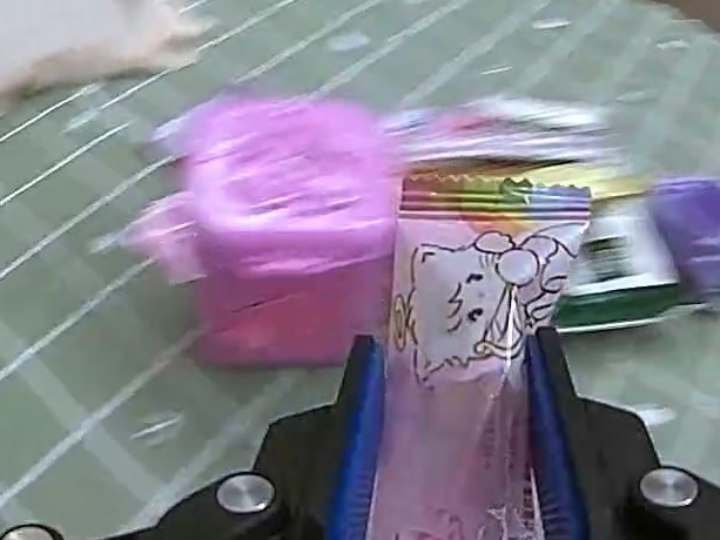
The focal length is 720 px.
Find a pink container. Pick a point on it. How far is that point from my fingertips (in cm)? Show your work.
Where the fingertips would meet: pixel (449, 372), depth ≈ 13.1 cm
Pink container: pixel (290, 184), depth ≈ 25.7 cm
Ahead = object depth - fingertip depth = 25.7 - 13.1 = 12.6 cm
Right of the fingertips ≈ -5.8 cm
Down from the fingertips ≈ -3.5 cm
Straight-line distance = √(ahead² + right² + down²) = √(12.6² + (-5.8)² + (-3.5)²) = 14.3 cm
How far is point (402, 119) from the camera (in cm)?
45.0
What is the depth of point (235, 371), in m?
0.299
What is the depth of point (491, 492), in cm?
10.6
